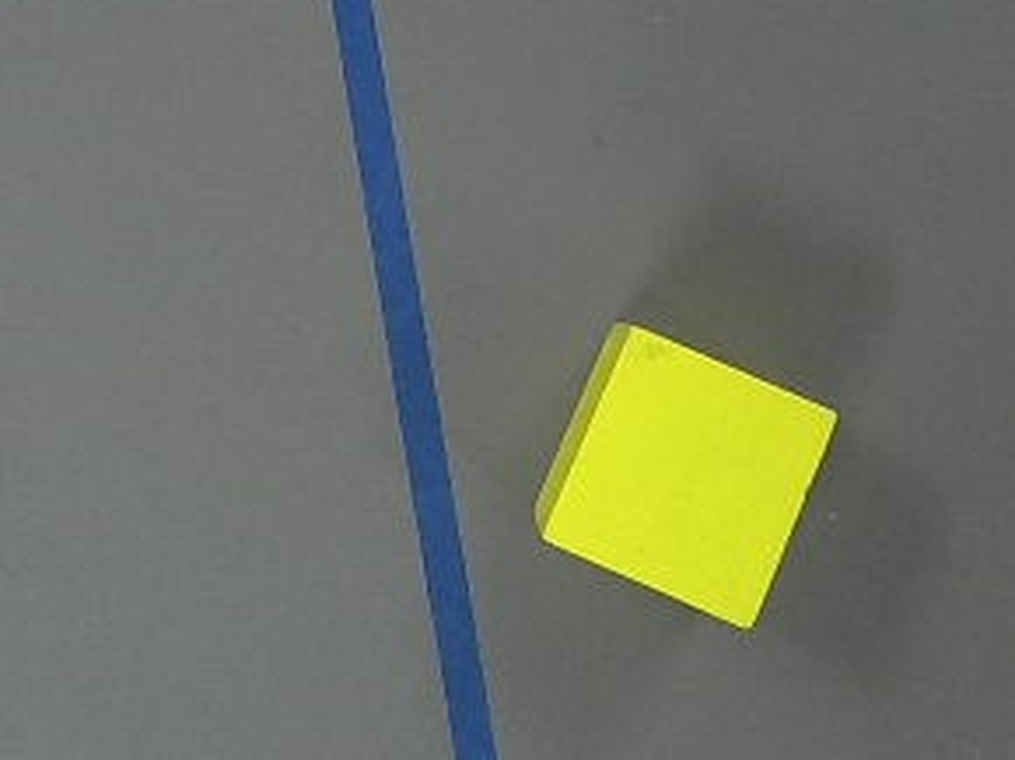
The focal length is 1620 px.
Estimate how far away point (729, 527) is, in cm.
35.9
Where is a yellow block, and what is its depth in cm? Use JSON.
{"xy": [684, 467], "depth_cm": 36.0}
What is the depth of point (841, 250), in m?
0.409
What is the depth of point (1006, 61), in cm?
41.1
